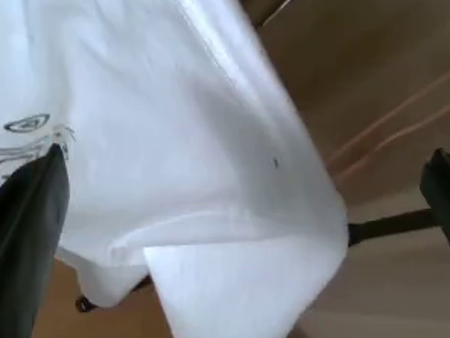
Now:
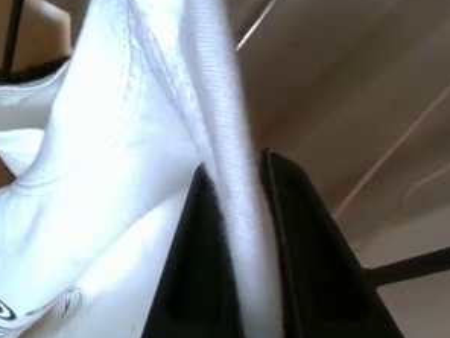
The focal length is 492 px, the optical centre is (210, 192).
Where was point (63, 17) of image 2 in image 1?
out of view
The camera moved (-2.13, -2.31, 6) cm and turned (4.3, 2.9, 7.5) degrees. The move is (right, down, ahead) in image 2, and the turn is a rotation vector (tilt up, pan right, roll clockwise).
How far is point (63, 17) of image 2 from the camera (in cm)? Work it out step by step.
Match in image 1: out of view, so can't triangulate
Depth ≈ 138.8 cm
